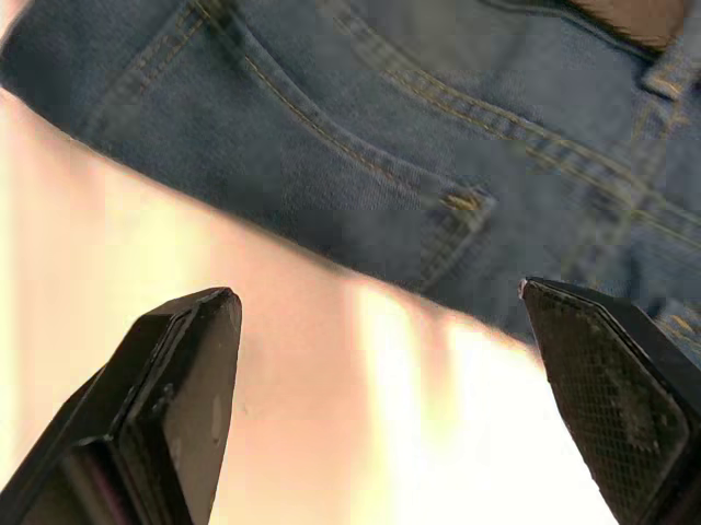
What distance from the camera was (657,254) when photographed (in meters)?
0.166

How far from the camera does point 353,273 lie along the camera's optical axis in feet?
0.585

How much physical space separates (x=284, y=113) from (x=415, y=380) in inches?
4.79

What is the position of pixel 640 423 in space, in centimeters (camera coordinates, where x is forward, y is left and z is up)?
(6.2, -4.2, -2.4)

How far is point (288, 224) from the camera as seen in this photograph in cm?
17.9

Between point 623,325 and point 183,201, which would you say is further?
point 183,201

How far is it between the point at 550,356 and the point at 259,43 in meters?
0.165

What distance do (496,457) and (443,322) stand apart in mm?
54

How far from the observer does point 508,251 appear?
16.9 centimetres

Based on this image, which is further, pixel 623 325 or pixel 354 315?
pixel 354 315

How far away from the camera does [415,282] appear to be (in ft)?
0.567

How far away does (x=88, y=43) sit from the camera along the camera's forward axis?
0.193m

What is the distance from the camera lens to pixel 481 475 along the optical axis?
161 mm

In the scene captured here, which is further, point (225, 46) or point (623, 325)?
point (225, 46)

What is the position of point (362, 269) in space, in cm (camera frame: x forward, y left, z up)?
(17.6, -0.5, -0.5)

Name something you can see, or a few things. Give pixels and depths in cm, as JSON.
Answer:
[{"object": "stitched pocket", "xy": [436, 179], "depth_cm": 17.2}]

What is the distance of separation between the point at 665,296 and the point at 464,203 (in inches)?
3.31

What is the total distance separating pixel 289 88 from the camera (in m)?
0.178
